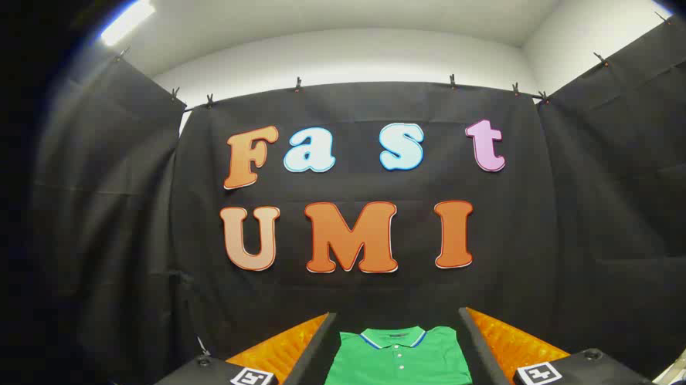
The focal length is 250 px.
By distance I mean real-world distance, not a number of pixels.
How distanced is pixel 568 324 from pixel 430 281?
0.815 meters

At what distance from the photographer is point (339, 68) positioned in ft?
6.463

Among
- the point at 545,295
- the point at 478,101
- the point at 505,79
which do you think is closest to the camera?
the point at 545,295

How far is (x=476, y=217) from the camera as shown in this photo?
0.983m

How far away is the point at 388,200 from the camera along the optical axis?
1034 mm

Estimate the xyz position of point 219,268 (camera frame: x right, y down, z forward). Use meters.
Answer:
(-0.617, 0.392, 1.042)

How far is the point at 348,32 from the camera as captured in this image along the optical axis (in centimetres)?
212.7

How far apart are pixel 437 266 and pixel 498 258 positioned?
0.299m

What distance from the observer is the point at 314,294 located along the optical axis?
97.5cm

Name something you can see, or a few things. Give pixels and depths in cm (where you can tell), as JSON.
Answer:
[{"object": "folded green shirt", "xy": [399, 366], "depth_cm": 42.7}, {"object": "orange table", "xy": [515, 346]}]

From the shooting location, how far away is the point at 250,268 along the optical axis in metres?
1.022

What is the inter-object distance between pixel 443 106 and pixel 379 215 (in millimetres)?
753

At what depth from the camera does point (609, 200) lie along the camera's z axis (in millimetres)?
614

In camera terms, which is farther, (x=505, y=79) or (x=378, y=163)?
(x=505, y=79)

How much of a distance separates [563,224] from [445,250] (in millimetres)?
671

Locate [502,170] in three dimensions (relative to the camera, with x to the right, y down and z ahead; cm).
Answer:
(76.6, -13.5, 103.1)

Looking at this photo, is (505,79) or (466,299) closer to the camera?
(466,299)

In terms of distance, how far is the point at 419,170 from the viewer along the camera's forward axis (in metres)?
1.063
